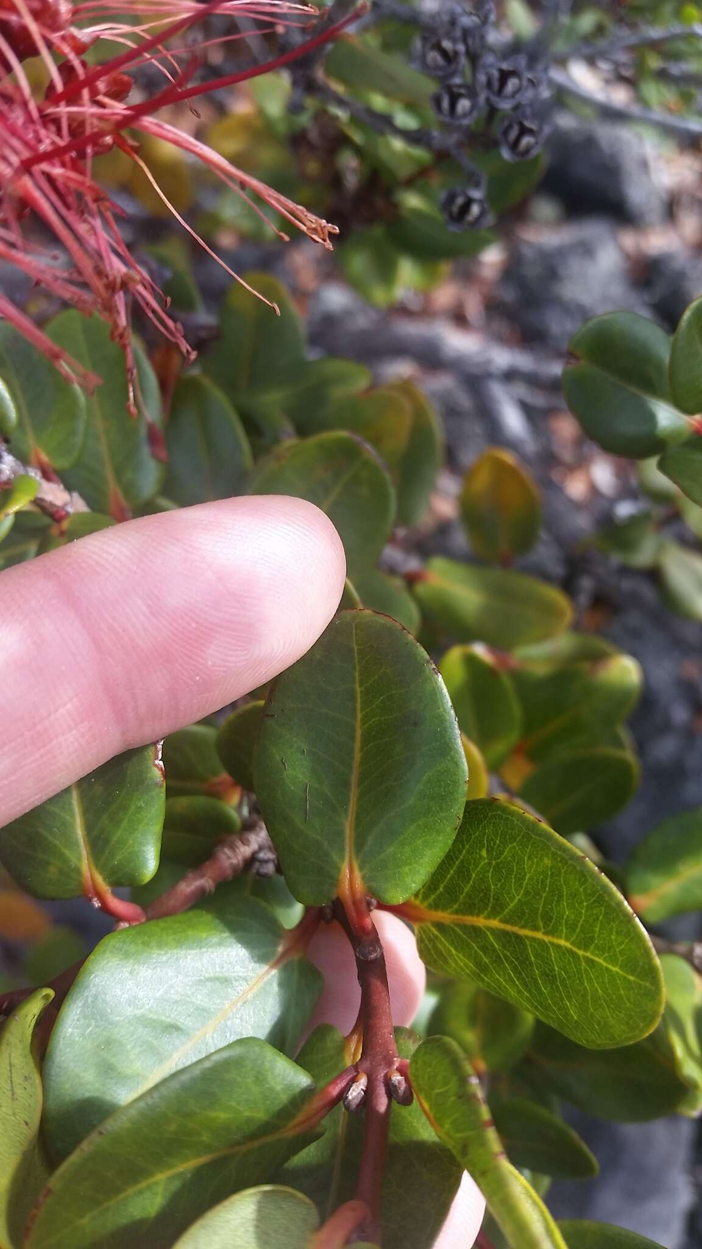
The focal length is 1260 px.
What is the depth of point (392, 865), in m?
0.11
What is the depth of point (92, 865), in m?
0.11
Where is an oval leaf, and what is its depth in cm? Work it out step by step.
Location: (359, 763)
Endpoints: (354, 886), (366, 611)
Size in pixels = √((366 - 354)² + (886 - 611)²) = 275 px
Physical size ≈ 2.4 cm
Distance from the camera = focal length · physical size / size in pixels = 1260 · 2.4 / 275 = 11.0 cm
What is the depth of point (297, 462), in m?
0.13
